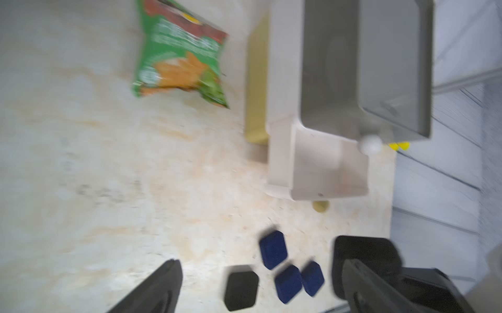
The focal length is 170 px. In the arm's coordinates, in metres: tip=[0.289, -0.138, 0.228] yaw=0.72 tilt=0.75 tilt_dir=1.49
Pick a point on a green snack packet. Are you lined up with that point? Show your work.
Green snack packet: at (183, 43)
Going straight down, the gripper lands at: (181, 203)
Error right in the picture ≈ -0.008 m
Error up in the picture ≈ 0.202 m
Picture right, in the arm's axes = (cos(yaw), sin(yaw)) = (cos(0.72), sin(0.72)) = (0.752, 0.659)
Picture up, in the arm's axes = (-sin(yaw), cos(yaw)) = (-0.659, 0.752)
Move = error right * picture right + error up * picture up = -0.008 * (0.752, 0.659) + 0.202 * (-0.659, 0.752) = (-0.139, 0.147) m
New position = tip + move = (0.289, -0.138) + (-0.139, 0.147) = (0.150, 0.009) m
Distance to move = sqrt((-0.139)^2 + 0.147^2) = 0.202 m
Lined up (within 0.02 m)? 0.202 >= 0.02, so no
